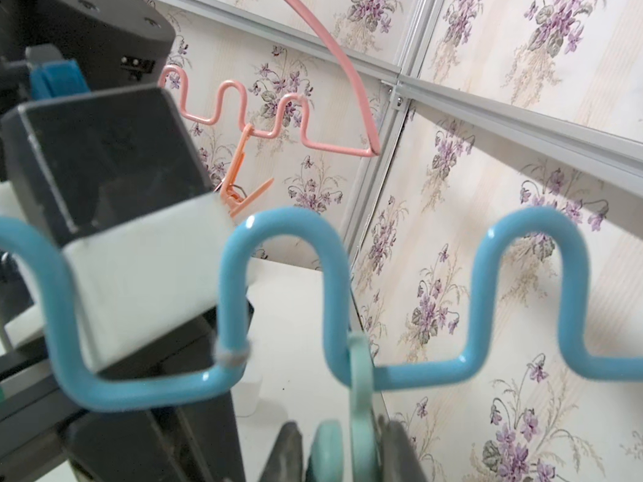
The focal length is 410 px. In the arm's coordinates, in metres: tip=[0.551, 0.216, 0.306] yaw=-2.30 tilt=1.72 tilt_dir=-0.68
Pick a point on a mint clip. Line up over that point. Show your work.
Mint clip: pixel (359, 403)
Going straight down, the gripper lands at: (340, 444)
Error right in the picture: about -0.003 m
Error up in the picture: about -0.010 m, ignoring height (the point only appears above the landing spot because of the viewpoint)
Picture right, in the arm's axes = (cos(yaw), sin(yaw)) = (cos(-2.30), sin(-2.30)) = (-0.666, -0.746)
Picture up, in the arm's axes = (-sin(yaw), cos(yaw)) = (0.746, -0.666)
Move = error right * picture right + error up * picture up = -0.003 * (-0.666, -0.746) + (-0.010) * (0.746, -0.666) = (-0.005, 0.009) m
New position = tip + move = (0.551, 0.216) + (-0.005, 0.009) = (0.546, 0.225) m
Length of the move = sqrt((-0.005)^2 + 0.009^2) = 0.010 m
Already lined up (within 0.02 m)? 0.010 < 0.02, so yes
